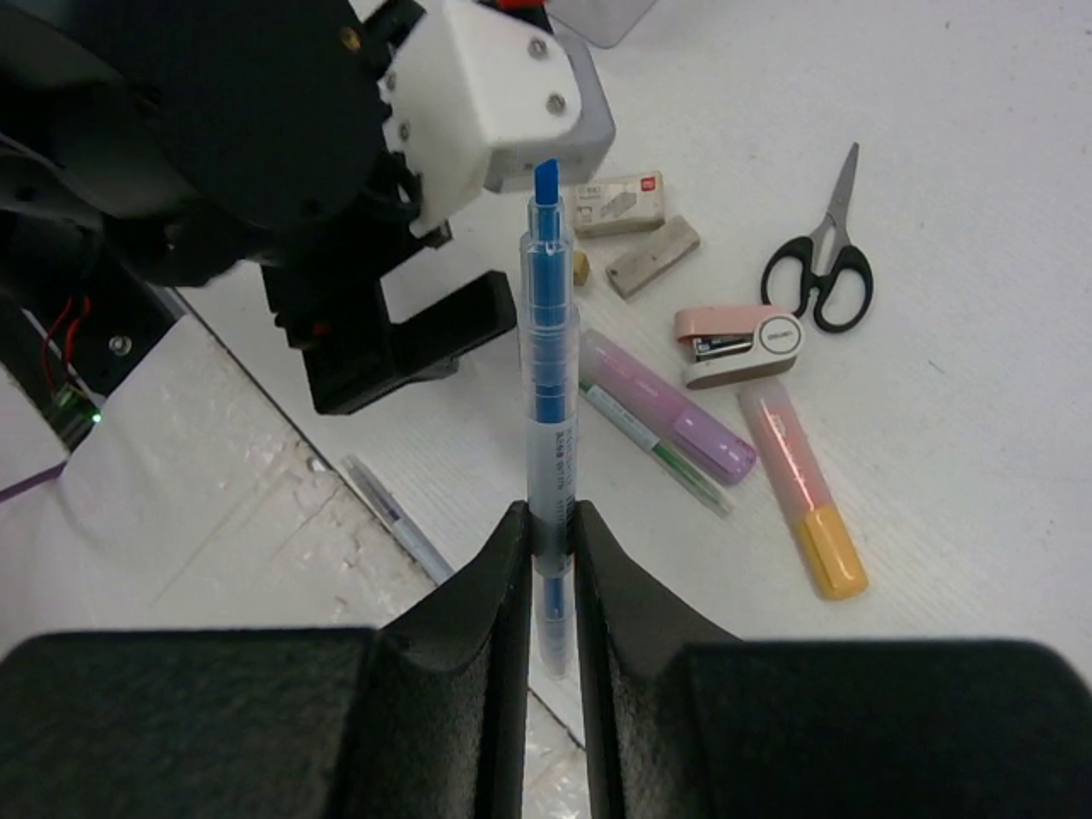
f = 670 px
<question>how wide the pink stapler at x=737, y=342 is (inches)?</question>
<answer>about 1.5 in</answer>
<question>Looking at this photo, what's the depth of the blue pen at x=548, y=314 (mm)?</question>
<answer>about 108 mm</answer>
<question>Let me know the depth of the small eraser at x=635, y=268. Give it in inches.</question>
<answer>about 15.1 in</answer>
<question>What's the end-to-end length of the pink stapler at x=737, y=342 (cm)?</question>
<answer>about 5.6 cm</answer>
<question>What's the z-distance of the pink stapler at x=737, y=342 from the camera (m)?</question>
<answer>about 0.353 m</answer>
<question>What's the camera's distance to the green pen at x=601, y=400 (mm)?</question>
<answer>about 375 mm</answer>
